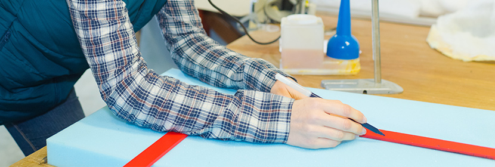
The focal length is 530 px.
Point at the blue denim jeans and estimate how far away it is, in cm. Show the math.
Location: (45, 124)
Endpoints: (15, 142), (80, 104)
Span in the image = √((80 − 15)² + (142 − 104)²) = 75 px
Real span ≈ 19.2 cm
Distance from the camera = focal length × real span / span in the image = 530 × 19.2 / 75 = 135.7 cm
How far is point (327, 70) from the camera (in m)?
1.365
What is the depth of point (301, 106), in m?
1.006
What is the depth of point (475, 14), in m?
1.615
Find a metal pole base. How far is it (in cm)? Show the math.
Location: (362, 86)
Endpoints: (321, 83), (403, 89)
Span in the image = √((403 − 321)² + (89 − 83)²) = 82 px
Real span ≈ 19.6 cm
Distance from the camera = focal length × real span / span in the image = 530 × 19.6 / 82 = 126.7 cm
